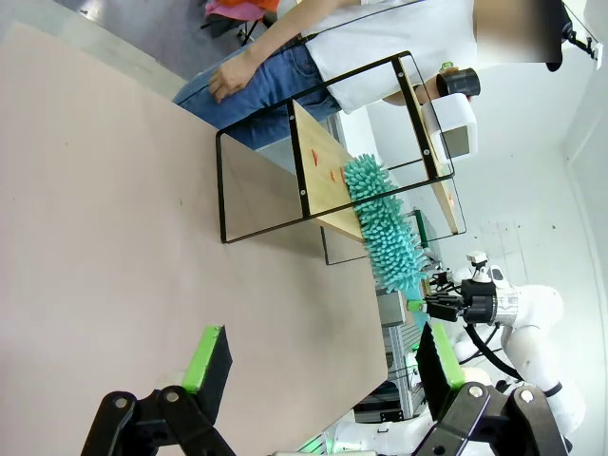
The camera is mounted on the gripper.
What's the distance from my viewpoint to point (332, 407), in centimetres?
Depth: 71.2 centimetres.
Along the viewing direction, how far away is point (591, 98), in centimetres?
230.7 centimetres.
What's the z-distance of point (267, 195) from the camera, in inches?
Approximately 28.3 inches.
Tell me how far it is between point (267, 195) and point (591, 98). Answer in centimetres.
My estimate is 350.8 centimetres.
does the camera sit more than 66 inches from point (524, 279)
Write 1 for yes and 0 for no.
1
